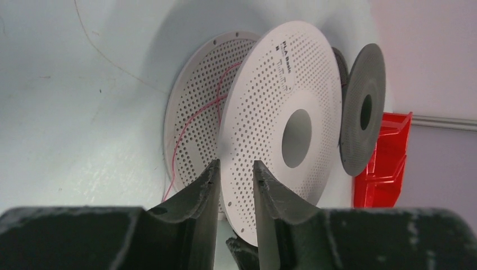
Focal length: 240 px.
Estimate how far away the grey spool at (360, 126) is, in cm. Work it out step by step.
True span ≈ 19.3 cm
Edge pixels: (355, 176), (370, 44)
Apparent span = √((370 - 355)² + (176 - 44)²) = 133 px
Depth = focal length · true span / apparent span = 240 · 19.3 / 133 = 34.8 cm
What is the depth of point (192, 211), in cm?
7.3
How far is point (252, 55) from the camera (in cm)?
15.6
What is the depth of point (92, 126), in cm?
15.4
